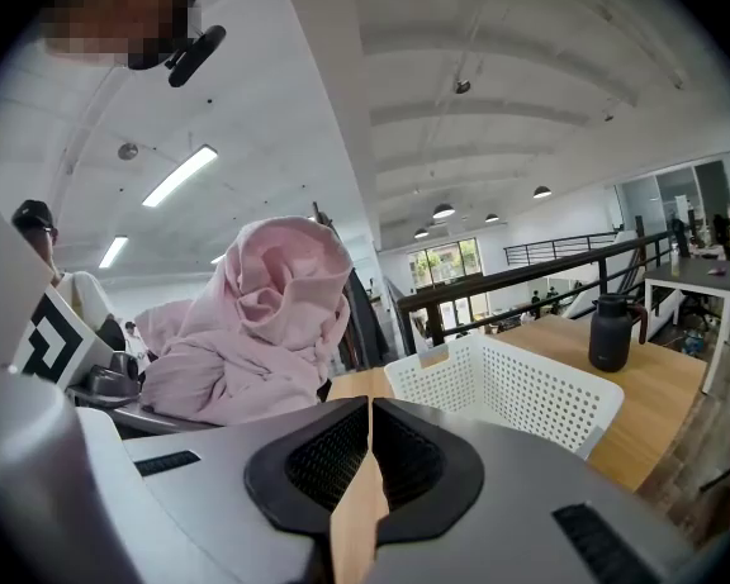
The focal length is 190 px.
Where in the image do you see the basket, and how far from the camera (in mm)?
[521,389], 286 mm

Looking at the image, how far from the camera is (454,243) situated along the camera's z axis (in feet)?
22.504

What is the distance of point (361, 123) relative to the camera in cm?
100.4

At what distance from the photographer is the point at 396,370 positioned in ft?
1.314

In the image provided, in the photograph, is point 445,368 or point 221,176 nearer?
point 445,368

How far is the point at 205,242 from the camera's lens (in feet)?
15.274

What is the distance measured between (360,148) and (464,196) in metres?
6.252

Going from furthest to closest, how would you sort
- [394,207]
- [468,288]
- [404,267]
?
[404,267] → [394,207] → [468,288]

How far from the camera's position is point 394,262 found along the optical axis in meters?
7.106

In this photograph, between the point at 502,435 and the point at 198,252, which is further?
the point at 198,252

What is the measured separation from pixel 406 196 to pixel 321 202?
257.7cm

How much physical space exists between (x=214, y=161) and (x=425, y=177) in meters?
4.812

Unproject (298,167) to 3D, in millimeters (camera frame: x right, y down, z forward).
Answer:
(-1334, -2487, 3354)

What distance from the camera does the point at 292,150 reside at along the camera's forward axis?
111.36 inches

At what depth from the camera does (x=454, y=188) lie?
5257 mm

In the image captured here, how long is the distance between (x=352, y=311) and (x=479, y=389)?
0.915 m

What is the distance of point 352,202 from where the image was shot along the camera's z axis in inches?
207.78

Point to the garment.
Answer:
(261, 327)

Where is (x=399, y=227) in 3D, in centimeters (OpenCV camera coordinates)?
(127.9, -240.4, 680.9)
